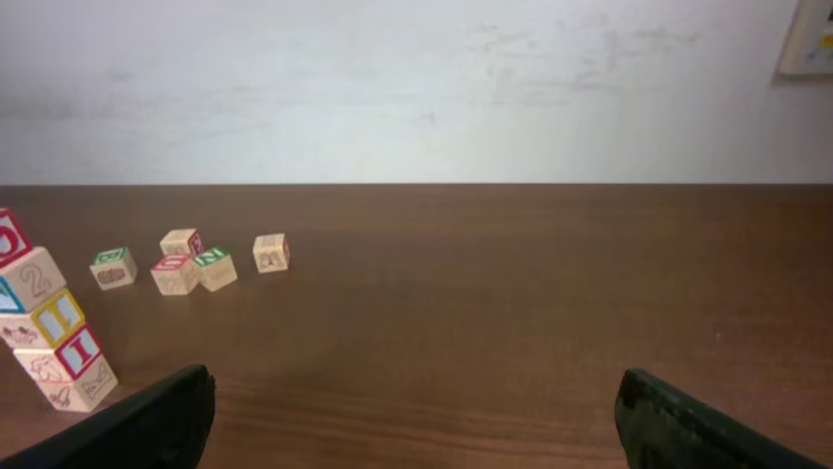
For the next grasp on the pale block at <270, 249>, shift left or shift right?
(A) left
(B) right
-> (A)
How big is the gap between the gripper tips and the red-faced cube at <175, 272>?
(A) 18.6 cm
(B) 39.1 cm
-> (B)
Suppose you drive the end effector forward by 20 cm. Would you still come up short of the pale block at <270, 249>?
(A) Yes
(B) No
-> (A)
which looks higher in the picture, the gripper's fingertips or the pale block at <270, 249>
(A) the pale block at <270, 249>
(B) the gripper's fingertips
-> (A)
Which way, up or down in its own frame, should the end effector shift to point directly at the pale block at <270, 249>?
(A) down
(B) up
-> (A)
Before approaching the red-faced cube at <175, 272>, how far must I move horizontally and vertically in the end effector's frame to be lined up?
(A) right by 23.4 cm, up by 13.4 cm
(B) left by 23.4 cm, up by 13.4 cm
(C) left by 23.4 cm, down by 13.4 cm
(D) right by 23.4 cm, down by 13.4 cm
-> (C)
